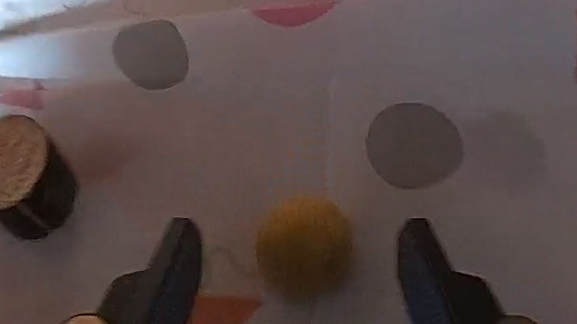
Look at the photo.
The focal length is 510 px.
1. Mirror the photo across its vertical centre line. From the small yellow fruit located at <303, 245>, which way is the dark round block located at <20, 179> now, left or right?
right
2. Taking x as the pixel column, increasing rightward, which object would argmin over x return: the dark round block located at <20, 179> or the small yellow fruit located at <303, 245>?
the dark round block
